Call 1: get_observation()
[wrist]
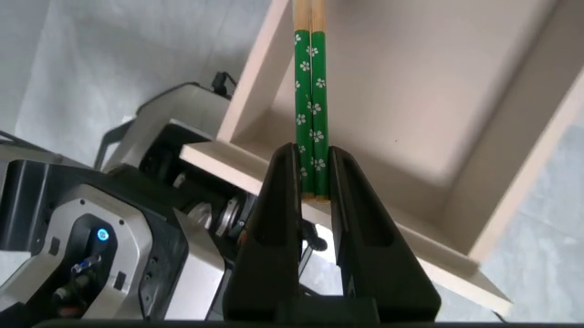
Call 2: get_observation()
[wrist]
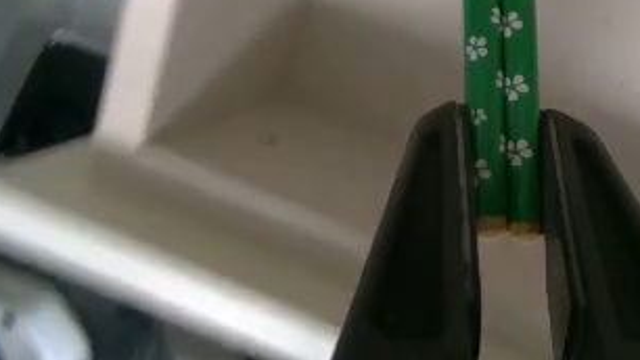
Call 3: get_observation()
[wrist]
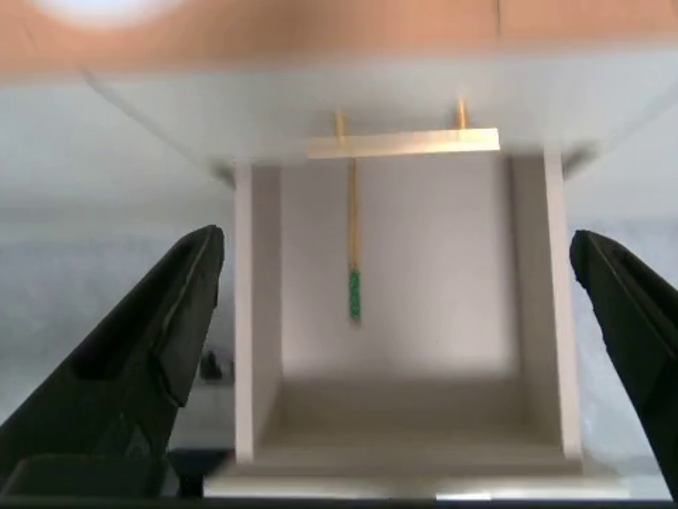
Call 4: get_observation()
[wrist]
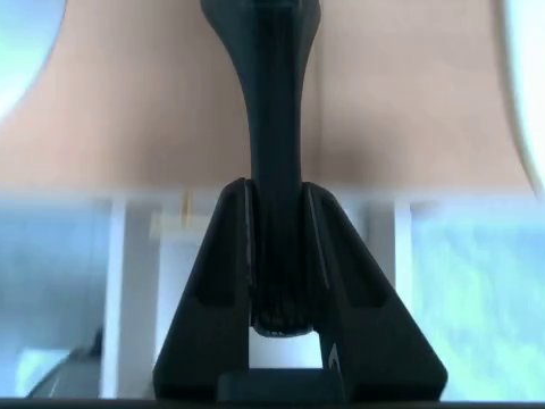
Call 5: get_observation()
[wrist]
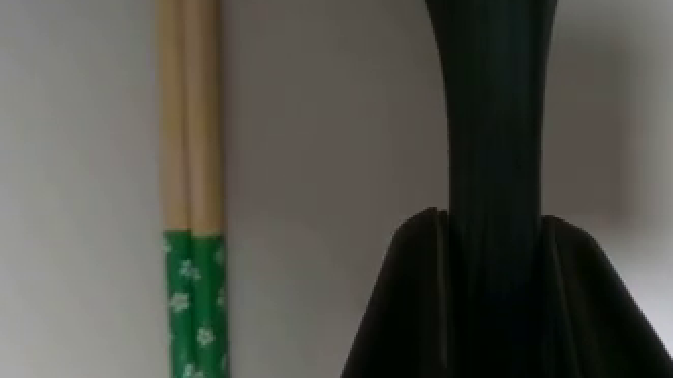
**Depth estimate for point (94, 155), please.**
6.5 inches

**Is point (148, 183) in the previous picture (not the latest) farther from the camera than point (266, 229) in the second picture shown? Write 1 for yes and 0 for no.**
0

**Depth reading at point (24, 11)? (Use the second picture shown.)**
21.7 inches

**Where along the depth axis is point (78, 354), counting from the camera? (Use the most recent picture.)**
6.8 inches

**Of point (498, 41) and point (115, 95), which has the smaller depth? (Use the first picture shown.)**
point (498, 41)

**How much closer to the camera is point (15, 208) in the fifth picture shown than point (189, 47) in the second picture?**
3.6 inches

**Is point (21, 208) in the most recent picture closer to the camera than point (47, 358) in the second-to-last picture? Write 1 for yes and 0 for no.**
1

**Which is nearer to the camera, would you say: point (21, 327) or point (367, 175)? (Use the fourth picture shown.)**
point (367, 175)

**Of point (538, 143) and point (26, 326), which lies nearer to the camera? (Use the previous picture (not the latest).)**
point (538, 143)

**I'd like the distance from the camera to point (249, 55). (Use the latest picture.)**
6.1 inches

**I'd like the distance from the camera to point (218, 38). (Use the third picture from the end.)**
9.1 inches

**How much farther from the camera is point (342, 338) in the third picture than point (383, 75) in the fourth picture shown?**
16.9 inches

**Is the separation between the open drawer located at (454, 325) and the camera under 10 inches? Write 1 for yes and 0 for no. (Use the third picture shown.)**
0

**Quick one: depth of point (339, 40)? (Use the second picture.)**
14.5 inches

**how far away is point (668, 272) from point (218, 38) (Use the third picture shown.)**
38.6 inches

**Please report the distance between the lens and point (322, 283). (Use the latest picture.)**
6.3 inches

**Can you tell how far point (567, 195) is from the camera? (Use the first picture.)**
29.6 inches

